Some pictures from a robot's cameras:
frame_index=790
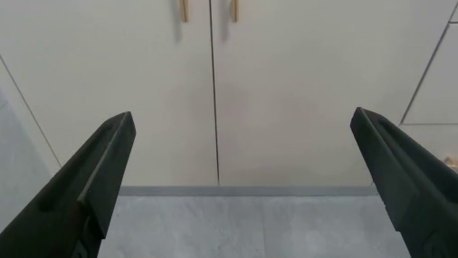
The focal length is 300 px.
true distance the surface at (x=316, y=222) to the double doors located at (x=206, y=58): 53.5 cm.
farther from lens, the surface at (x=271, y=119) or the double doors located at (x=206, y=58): The surface at (x=271, y=119).
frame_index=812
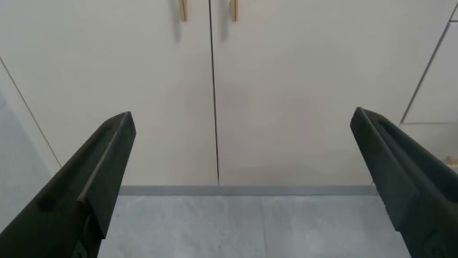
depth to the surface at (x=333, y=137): 64.3 cm.
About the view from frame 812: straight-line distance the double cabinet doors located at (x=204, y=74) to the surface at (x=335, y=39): 23.7 cm.
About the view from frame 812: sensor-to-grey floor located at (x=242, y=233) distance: 76.1 cm.
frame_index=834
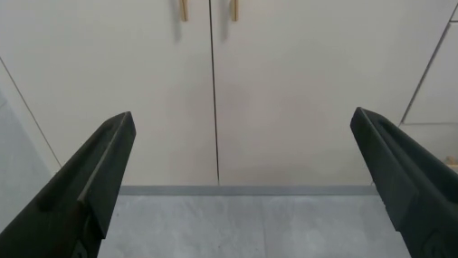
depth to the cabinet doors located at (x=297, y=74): 54.5 cm.
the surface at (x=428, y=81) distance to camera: 56.1 cm.
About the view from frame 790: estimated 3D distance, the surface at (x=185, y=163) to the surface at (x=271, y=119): 23.1 cm.
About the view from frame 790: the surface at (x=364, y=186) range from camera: 81.1 cm.
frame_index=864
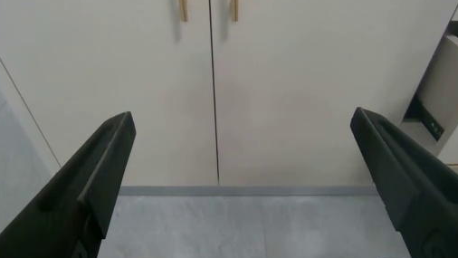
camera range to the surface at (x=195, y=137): 64.1 cm.
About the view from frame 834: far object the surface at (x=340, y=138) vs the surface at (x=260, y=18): The surface at (x=340, y=138).
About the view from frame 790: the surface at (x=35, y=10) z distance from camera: 46.5 cm.
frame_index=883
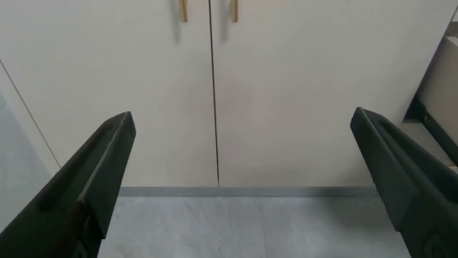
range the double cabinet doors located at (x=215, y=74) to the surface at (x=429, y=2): 36.4 cm.
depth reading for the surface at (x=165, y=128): 62.1 cm.
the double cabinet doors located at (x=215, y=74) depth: 54.1 cm.
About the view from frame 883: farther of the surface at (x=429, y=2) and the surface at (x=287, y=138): The surface at (x=287, y=138).
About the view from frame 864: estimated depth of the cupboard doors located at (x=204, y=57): 52.1 cm.
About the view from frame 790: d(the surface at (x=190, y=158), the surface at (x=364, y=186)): 49.3 cm.
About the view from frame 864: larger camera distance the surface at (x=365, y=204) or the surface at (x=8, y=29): The surface at (x=365, y=204).
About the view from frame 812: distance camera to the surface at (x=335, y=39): 50.2 cm.
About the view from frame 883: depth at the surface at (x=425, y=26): 48.1 cm.
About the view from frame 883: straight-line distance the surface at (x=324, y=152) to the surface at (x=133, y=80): 44.2 cm.
